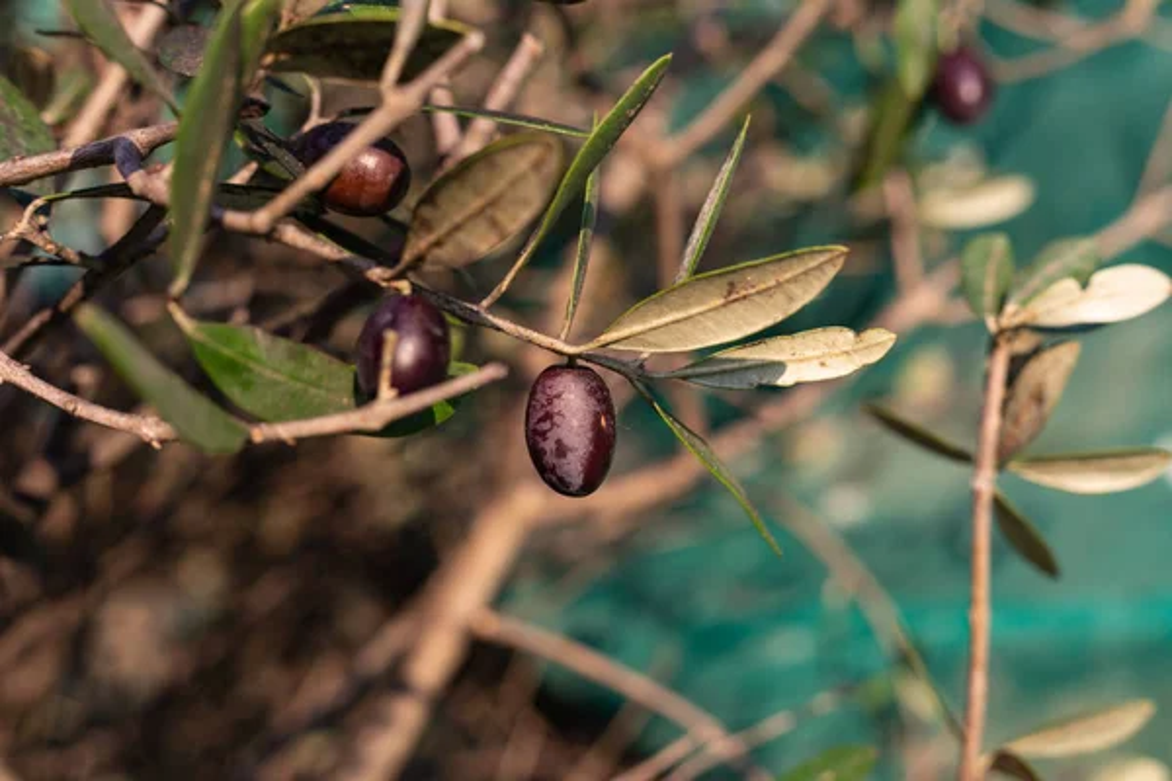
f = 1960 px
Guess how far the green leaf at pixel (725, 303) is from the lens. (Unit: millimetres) 318 mm
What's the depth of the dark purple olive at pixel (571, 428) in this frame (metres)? 0.314 m
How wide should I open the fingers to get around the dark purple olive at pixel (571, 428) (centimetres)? 1.4 cm
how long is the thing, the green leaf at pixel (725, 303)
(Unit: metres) 0.043 m
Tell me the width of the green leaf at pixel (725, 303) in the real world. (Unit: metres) 0.011 m
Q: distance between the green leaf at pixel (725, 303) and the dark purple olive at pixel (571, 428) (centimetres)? 3.2 cm
